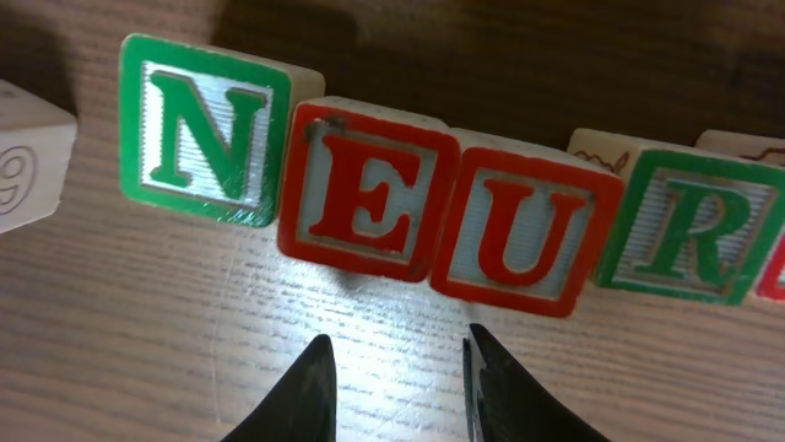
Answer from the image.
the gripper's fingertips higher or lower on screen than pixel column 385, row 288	Lower.
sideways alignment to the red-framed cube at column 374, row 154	Left by 0.2 cm.
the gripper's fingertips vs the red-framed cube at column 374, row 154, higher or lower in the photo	Lower.
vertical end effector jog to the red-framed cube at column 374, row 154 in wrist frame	Up by 5.3 cm.
